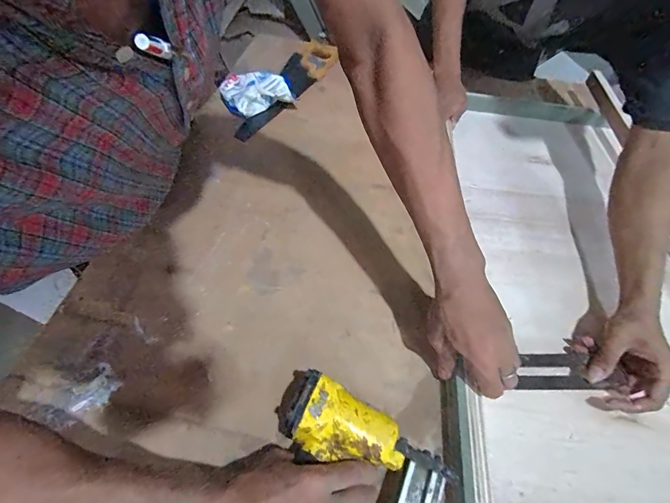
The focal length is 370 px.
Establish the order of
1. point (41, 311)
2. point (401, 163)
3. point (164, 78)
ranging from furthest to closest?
point (41, 311), point (401, 163), point (164, 78)

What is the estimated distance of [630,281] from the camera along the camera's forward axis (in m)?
0.474

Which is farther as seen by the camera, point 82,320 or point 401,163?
point 82,320

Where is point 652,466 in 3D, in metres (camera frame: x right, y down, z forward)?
(0.345, 0.233, 0.397)

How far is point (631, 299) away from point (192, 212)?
61.6cm

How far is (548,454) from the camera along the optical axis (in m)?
0.397

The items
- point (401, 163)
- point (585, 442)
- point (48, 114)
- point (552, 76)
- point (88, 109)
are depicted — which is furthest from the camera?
point (552, 76)

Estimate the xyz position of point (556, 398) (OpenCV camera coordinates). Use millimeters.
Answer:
(263, 174, 435)

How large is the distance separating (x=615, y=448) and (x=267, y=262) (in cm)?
47.4

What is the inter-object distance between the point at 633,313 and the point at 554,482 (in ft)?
0.730

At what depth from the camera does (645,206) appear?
0.498 m

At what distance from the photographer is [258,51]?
3.159 ft

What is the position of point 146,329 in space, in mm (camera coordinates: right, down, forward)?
(-235, 97, 456)

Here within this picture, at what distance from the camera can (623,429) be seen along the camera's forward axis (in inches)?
16.48

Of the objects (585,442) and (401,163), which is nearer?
(401,163)

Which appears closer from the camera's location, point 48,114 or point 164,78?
point 48,114

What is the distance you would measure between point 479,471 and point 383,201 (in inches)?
15.98

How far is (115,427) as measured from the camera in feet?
1.265

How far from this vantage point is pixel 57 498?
259 mm

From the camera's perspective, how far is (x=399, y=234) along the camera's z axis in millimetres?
585

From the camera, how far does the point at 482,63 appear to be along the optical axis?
2.879ft

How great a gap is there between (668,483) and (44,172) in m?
0.637

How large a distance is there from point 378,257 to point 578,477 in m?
0.343
